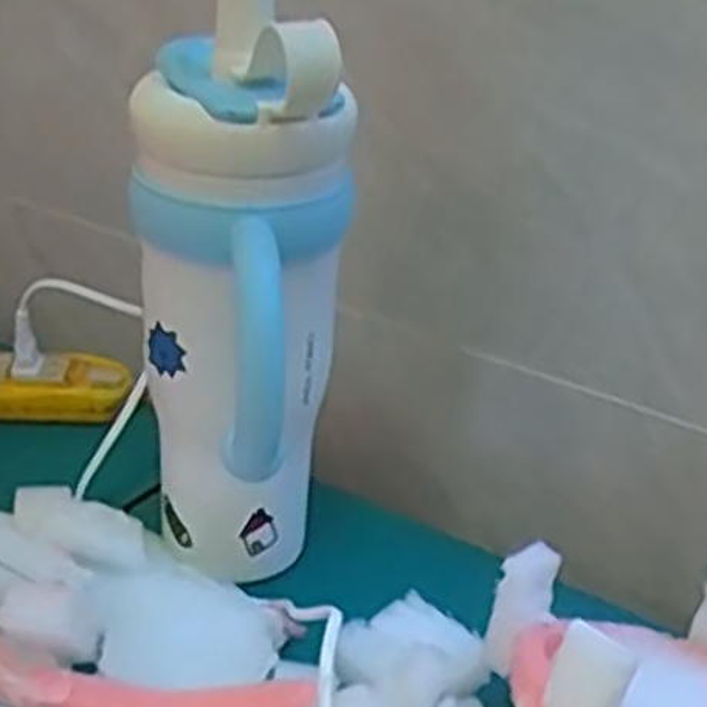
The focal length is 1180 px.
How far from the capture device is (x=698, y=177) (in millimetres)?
647

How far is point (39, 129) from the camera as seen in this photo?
0.956m

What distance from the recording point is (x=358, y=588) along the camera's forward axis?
0.632m

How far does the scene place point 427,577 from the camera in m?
0.643

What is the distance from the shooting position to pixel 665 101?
0.640 m

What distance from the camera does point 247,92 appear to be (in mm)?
506

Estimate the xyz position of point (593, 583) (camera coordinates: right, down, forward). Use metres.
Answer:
(0.151, 0.146, 0.751)

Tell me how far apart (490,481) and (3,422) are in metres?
0.315

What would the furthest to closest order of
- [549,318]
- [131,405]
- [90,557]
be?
[549,318], [131,405], [90,557]

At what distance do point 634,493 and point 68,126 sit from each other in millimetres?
521

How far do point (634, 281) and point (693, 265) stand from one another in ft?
0.115

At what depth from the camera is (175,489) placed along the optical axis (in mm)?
588

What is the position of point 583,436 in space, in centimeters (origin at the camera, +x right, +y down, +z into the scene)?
(14.2, 5.2, 73.9)

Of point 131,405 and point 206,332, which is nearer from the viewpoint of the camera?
point 206,332

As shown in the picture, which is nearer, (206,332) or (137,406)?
(206,332)

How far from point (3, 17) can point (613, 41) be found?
511 millimetres

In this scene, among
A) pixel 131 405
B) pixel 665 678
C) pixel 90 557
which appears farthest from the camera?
pixel 131 405

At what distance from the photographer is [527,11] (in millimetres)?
667

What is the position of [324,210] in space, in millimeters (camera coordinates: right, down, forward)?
(-13, -63, 524)

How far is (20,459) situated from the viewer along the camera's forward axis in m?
0.723

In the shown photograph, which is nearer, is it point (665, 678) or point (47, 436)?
point (665, 678)

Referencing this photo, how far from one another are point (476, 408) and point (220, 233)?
1.041 ft

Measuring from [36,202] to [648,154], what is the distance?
531mm
